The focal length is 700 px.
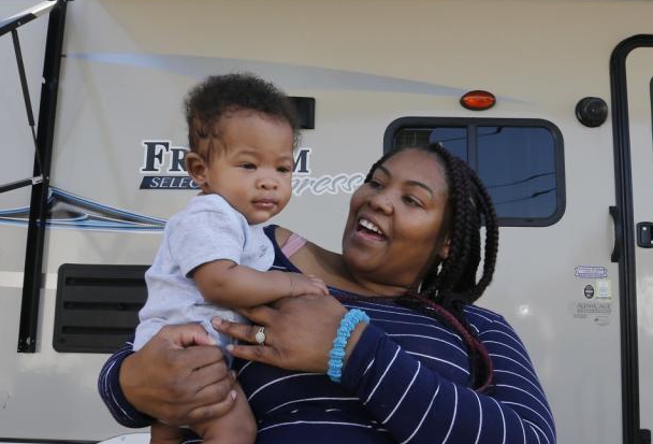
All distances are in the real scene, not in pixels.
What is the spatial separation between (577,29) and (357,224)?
2233 millimetres

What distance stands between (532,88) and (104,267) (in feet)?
7.22

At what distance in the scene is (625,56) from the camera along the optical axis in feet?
11.1

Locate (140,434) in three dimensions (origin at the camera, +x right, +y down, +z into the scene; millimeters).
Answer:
(-821, 943, 3145)

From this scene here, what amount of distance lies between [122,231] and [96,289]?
29 cm

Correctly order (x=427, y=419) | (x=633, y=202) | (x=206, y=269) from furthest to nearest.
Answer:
(x=633, y=202)
(x=206, y=269)
(x=427, y=419)

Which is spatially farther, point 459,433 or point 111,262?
point 111,262

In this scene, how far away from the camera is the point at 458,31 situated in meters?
3.47

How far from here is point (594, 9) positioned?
3442 millimetres

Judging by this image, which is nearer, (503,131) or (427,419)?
(427,419)

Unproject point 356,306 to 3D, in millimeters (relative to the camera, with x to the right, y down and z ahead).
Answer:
(68, 195, 1607)

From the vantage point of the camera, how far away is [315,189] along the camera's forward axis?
3.38 m

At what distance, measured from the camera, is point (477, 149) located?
339 cm

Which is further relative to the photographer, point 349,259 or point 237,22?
point 237,22

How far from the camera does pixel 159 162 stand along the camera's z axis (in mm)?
3439

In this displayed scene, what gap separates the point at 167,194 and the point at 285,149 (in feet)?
5.66

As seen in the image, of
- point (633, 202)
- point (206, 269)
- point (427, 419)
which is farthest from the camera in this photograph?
point (633, 202)

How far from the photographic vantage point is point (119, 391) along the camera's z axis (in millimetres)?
1509

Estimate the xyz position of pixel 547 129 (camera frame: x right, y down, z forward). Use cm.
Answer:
(107, -45, 337)

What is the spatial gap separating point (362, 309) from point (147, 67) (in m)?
2.36

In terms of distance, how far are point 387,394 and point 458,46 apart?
2.54m

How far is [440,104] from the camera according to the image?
3420mm

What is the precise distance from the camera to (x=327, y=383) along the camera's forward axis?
138cm
